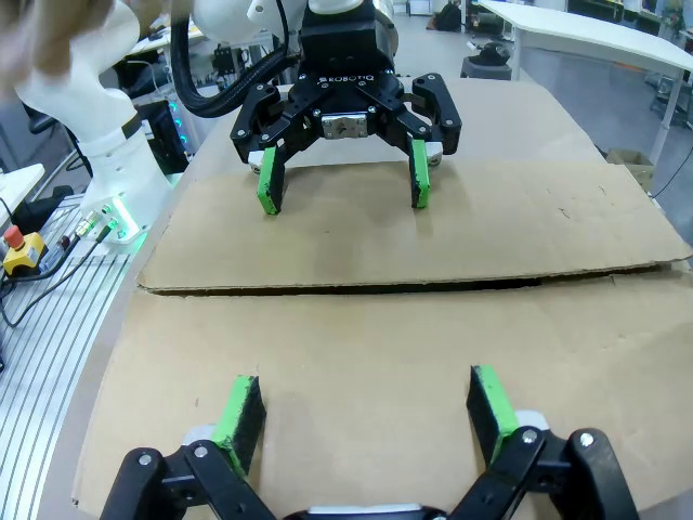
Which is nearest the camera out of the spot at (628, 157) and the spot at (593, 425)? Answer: spot at (593, 425)
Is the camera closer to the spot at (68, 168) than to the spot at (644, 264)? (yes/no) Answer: No
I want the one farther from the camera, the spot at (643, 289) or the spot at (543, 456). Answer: spot at (643, 289)
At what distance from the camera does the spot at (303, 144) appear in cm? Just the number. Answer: 26.7
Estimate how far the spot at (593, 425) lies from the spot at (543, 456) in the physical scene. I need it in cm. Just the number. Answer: 6.6
